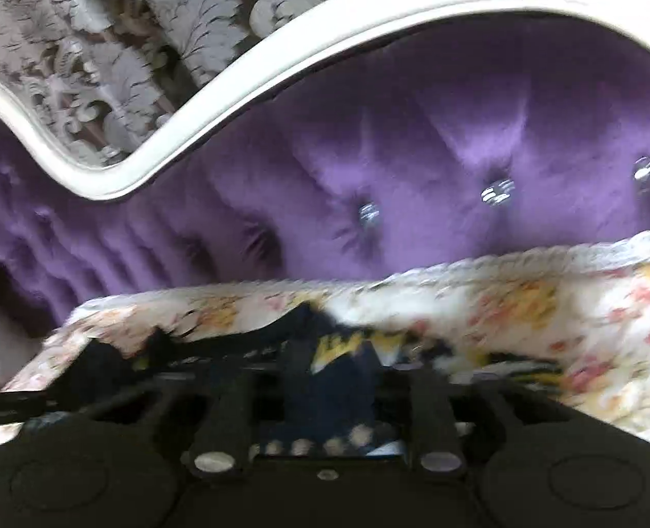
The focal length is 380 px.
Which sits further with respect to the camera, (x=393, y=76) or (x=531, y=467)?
(x=393, y=76)

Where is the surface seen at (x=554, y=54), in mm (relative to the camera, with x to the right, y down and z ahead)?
(125, -114, 157)

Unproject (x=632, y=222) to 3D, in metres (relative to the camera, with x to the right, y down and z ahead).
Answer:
(0.190, -0.025, 0.179)

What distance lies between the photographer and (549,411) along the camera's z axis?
6.8cm

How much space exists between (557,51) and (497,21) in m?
0.038

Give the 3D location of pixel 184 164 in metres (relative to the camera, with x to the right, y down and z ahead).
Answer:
(-0.132, -0.093, 0.333)

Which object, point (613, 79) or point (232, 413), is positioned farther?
point (613, 79)

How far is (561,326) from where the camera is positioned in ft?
0.576

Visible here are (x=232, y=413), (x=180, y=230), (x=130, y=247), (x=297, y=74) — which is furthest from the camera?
(x=130, y=247)

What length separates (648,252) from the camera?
16.8 cm

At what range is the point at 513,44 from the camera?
166 mm

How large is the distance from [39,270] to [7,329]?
0.127 metres

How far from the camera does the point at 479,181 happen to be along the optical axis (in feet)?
0.699

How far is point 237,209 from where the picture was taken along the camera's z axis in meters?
0.310

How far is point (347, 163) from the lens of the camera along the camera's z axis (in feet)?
0.795

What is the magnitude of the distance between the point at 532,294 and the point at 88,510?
21.9 centimetres

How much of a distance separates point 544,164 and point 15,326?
778mm

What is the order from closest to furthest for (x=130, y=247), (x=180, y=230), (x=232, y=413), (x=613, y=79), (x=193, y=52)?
(x=232, y=413)
(x=613, y=79)
(x=193, y=52)
(x=180, y=230)
(x=130, y=247)

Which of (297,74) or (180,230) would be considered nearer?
(297,74)

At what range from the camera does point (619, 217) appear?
18.0 centimetres

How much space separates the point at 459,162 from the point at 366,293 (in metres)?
0.107

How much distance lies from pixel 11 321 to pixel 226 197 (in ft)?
1.802

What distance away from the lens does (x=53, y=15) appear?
0.333 metres
